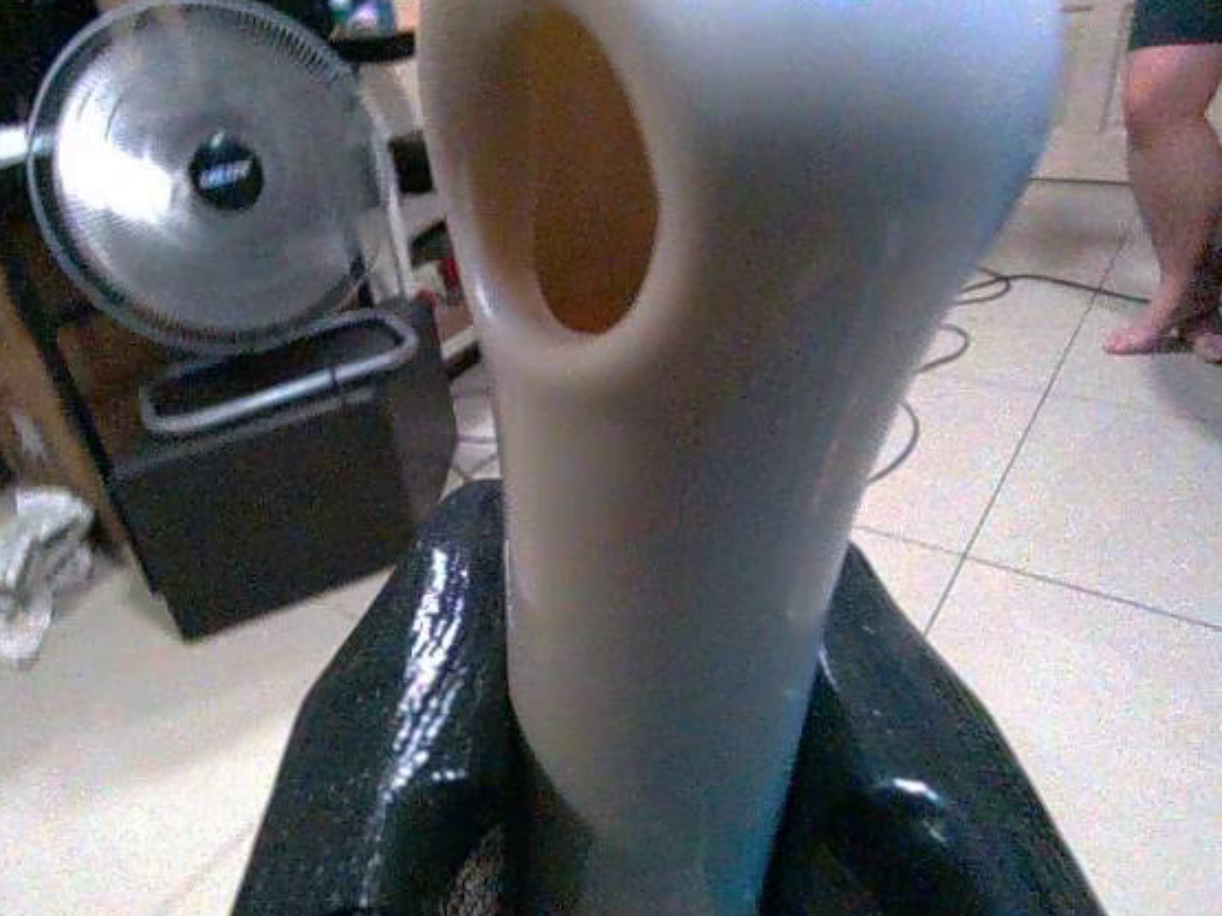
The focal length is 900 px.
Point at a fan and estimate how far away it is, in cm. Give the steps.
Position in the image: (210, 168)
Endpoints: (56, 255), (383, 143)
Size in pixels = √((383 − 56)² + (255 − 143)²) = 346 px
Actual size ≈ 41.0 cm
Depth = focal length × actual size ÷ size in pixels = 900 × 41.0 ÷ 346 = 106.6 cm
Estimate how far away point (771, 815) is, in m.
0.06
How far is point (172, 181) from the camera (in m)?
1.03
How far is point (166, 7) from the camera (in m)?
1.01
